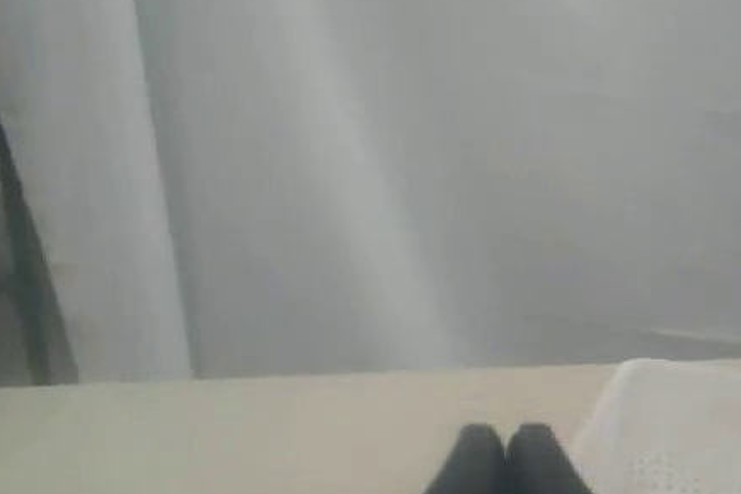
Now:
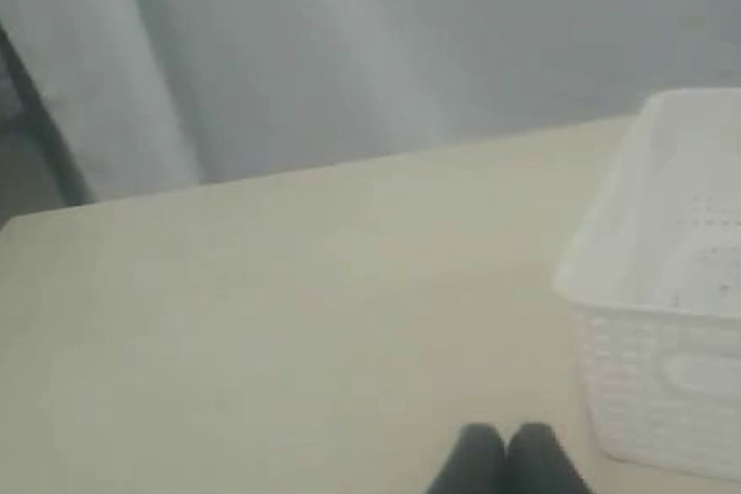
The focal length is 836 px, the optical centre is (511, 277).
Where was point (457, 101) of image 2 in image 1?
[438, 323]
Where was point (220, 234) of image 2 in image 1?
[190, 431]
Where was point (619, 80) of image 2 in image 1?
[592, 325]
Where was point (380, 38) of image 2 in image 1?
[376, 257]
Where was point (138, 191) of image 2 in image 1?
[112, 371]
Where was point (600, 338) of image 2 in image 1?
out of view
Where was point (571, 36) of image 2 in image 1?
[552, 279]
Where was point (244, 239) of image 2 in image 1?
[213, 440]
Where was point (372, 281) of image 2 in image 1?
out of view
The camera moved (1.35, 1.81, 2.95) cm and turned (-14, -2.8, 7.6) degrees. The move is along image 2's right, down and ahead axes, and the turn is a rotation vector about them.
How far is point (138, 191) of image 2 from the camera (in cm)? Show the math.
Match in image 1: (112, 371)
Lens distortion: small
With the camera's turn undone = (112, 371) rotated by (14, 2.8, -7.6) degrees = (165, 215)
Shift in x = 165 - 138 = 27 px
Pixels from centre = 165 - 511 = -346 px
Depth = (focal length * move right - pixels from centre * move ahead) / shift = (836 * 1.35 - (-346) * 2.95) / 27 = (1128.6 - (-1020.7)) / 27 = 2149.3 / 27 = 79.6 cm
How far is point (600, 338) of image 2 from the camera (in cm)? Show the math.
Match in image 1: out of view, so can't triangulate
Estimated depth ≈ 31.8 cm
